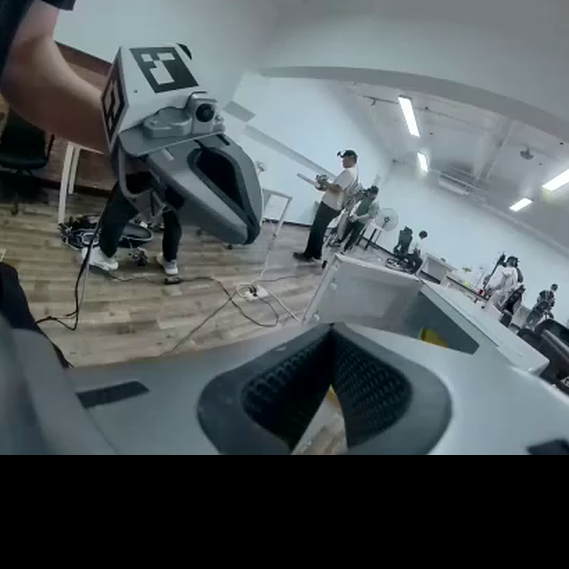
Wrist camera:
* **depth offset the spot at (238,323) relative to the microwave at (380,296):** 3.1 feet
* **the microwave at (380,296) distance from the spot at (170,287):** 5.2 feet
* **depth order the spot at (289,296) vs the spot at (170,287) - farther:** The spot at (289,296)
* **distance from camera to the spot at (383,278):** 1.8 feet
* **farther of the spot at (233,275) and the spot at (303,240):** The spot at (303,240)
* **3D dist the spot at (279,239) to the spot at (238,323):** 7.1 feet
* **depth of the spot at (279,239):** 11.9 feet
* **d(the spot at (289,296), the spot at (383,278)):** 5.5 feet
